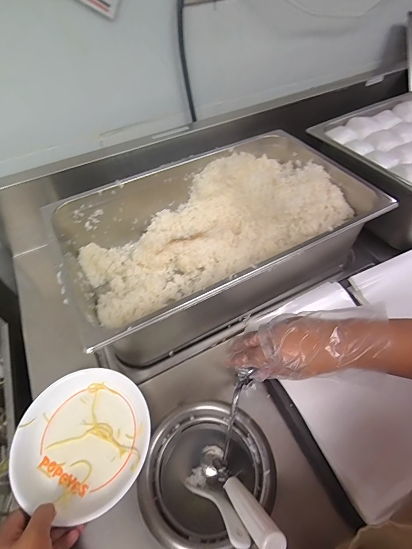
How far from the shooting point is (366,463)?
39.7cm

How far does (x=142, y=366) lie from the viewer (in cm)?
49.7

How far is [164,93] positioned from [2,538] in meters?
0.764

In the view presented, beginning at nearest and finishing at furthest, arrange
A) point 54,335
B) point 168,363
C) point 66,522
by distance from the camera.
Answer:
1. point 66,522
2. point 168,363
3. point 54,335

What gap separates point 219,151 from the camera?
64.2cm

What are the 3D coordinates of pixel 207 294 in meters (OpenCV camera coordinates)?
(0.001, 0.027, 0.405)

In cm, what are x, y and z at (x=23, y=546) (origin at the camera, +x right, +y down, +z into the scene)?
(-17.6, 26.2, 29.7)

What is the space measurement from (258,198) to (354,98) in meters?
0.443

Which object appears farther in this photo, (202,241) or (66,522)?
(202,241)

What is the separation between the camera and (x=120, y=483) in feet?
1.208

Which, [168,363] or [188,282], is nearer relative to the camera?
[168,363]

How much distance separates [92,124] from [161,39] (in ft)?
0.722

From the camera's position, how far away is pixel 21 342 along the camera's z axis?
53.8cm

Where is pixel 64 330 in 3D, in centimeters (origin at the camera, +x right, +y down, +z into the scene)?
(-27.3, 10.9, 59.5)

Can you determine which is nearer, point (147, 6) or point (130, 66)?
point (147, 6)

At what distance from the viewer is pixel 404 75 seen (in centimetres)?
81.7

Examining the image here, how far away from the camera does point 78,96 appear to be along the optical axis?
63.1 centimetres

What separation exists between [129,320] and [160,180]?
282mm

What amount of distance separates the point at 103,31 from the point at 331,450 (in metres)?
0.766

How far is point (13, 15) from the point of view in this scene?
508 millimetres

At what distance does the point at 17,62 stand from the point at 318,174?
0.581 meters

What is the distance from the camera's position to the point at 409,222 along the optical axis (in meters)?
0.568

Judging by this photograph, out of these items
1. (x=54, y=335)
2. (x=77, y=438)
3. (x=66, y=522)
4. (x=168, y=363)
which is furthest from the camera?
(x=54, y=335)
